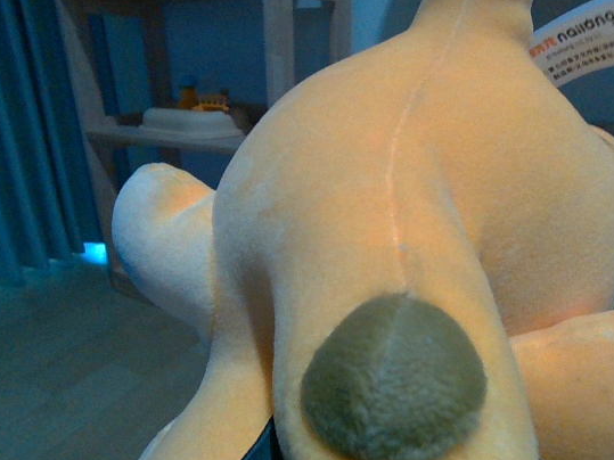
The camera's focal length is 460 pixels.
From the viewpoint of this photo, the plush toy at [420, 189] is eight centimetres away.
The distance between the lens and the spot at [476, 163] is ten centimetres.
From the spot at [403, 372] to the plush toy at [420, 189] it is four centimetres.
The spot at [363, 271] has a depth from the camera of seven centimetres.
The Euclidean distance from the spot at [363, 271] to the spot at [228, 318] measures five centimetres.
